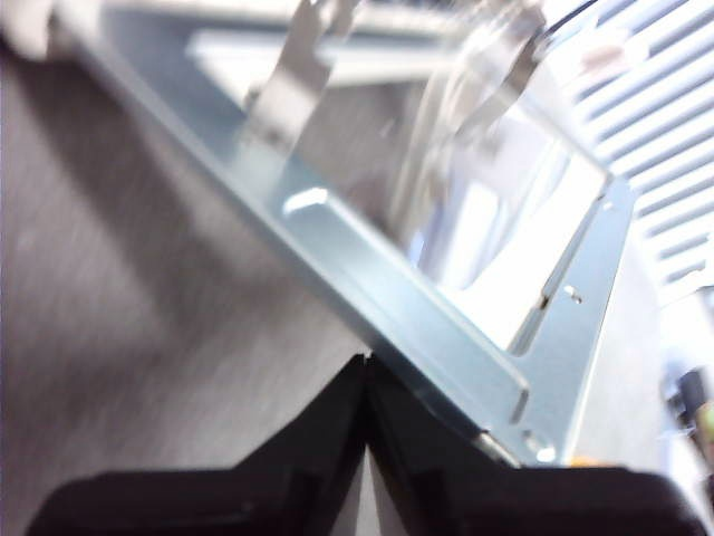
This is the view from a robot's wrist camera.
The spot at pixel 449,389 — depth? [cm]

~11 cm

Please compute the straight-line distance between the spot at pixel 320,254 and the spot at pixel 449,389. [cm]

~4 cm

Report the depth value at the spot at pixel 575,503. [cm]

~5 cm

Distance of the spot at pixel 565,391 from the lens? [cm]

~13 cm

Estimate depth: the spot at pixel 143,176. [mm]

~181 mm

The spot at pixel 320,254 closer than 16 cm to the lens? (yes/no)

Yes

